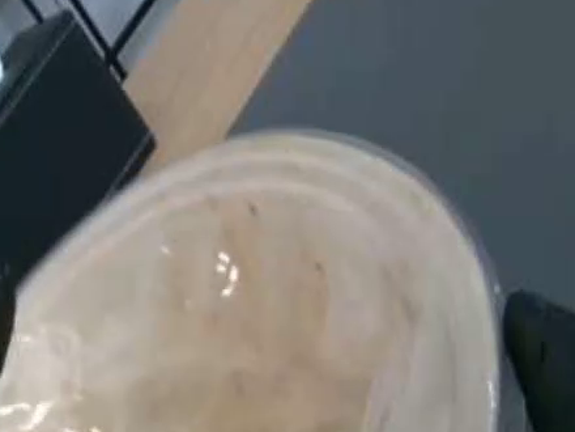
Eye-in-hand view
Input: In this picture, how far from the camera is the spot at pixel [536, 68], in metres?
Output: 0.267 metres
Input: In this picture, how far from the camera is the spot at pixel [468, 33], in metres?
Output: 0.306 metres
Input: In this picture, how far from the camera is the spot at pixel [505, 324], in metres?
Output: 0.129 metres
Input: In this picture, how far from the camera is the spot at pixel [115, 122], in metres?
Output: 0.444 metres
